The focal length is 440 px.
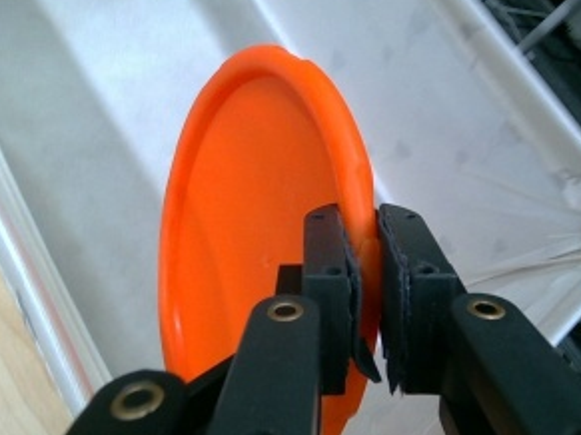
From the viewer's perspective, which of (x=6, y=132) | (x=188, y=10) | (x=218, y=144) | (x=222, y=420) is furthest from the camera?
(x=188, y=10)

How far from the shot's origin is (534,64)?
161.6 centimetres

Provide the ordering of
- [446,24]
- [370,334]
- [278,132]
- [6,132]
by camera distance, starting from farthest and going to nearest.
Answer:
[6,132] > [446,24] > [278,132] > [370,334]

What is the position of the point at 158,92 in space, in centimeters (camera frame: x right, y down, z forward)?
(-11.2, -10.8, 38.1)

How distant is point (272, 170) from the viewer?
186 mm

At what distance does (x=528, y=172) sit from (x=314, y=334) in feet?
0.876

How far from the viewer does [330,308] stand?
0.080 m

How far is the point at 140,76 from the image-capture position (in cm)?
38.1

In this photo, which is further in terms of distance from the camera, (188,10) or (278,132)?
(188,10)

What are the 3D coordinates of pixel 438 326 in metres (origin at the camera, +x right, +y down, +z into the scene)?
(0.027, 0.020, 0.078)

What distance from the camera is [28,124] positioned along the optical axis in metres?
0.344

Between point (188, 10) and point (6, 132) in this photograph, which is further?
point (188, 10)

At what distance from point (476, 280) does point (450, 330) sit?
301 millimetres

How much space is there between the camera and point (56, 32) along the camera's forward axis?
0.374 m

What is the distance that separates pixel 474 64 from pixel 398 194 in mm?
145

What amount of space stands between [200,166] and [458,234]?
8.93 inches

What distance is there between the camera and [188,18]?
412mm

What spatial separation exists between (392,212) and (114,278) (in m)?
0.267

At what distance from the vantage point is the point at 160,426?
5.5 centimetres

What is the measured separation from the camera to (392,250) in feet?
0.285

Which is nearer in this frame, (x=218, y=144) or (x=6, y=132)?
(x=218, y=144)

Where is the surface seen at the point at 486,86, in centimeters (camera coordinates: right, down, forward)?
(13.1, -8.7, 27.8)

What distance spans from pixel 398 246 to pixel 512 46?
227 mm
